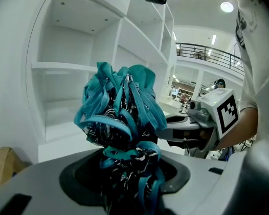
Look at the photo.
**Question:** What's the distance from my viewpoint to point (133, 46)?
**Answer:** 50 cm

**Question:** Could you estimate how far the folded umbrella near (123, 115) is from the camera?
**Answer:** 8 cm

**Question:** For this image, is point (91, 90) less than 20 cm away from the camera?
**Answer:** yes

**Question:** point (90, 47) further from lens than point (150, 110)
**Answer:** yes

